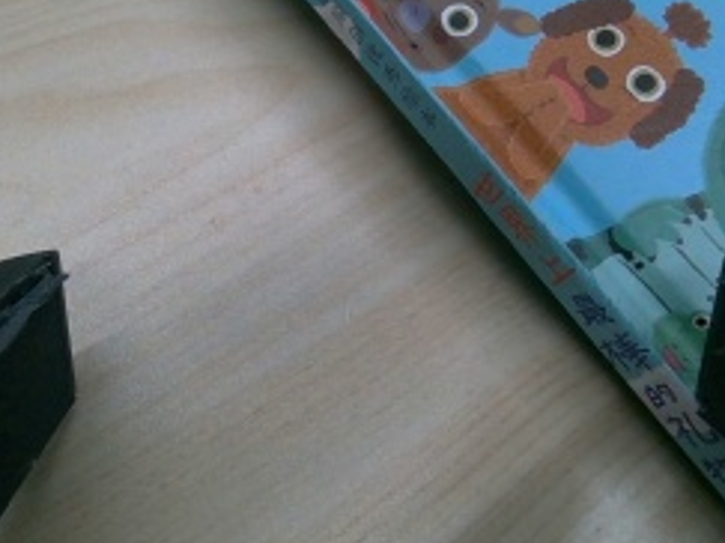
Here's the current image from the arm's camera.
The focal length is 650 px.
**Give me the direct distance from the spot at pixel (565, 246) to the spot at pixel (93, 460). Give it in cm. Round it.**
8 centimeters

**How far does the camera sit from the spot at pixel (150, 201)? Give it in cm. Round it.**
11 centimeters

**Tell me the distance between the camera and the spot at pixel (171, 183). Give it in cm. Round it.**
12 centimeters

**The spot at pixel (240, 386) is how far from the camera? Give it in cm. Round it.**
10 centimeters

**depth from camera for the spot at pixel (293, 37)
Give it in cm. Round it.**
14 centimeters

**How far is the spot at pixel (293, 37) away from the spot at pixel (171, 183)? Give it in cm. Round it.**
5 centimeters

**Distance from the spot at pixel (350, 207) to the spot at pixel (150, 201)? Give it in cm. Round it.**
4 centimeters

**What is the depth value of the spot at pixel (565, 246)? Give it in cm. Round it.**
10 centimeters

